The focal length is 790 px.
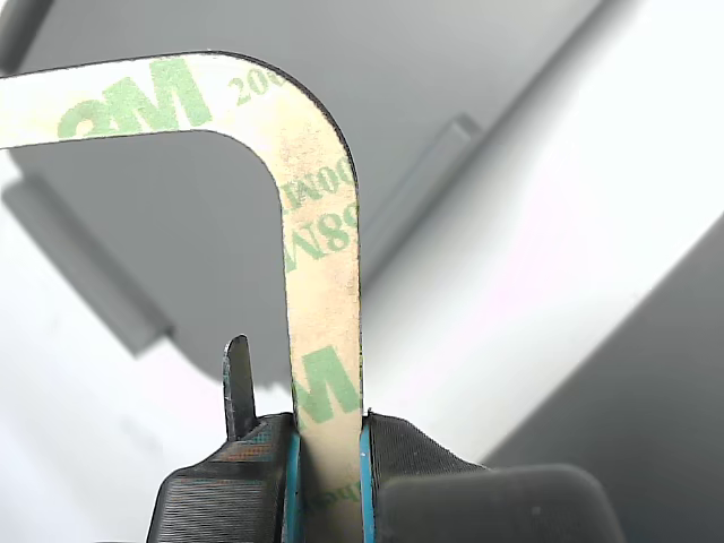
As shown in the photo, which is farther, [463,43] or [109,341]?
[109,341]

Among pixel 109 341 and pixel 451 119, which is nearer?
pixel 451 119

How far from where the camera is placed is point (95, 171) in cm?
29.7

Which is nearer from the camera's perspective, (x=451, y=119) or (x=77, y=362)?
(x=451, y=119)

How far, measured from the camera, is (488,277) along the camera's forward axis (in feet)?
0.917

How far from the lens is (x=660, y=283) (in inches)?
10.40

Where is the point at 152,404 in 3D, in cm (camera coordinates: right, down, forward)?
(-10.2, 5.2, 34.0)

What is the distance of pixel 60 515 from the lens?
1.291 ft

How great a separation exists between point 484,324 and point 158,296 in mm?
131

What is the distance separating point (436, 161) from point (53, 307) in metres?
0.205

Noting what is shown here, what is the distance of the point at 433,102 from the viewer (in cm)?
23.9

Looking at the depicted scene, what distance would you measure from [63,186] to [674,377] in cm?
26.1

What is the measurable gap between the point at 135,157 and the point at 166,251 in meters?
0.040

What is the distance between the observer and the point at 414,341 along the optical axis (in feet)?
0.971

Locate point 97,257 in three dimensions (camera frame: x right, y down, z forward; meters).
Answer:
(-0.118, -0.014, 0.313)

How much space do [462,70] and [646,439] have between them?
0.526 feet

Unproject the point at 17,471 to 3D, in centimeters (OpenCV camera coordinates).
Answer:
(-20.8, 10.6, 39.5)

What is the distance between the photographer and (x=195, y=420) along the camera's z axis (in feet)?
1.096

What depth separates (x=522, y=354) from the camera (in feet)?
0.949

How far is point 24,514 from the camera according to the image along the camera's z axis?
0.407 meters

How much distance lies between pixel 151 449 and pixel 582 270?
0.701ft
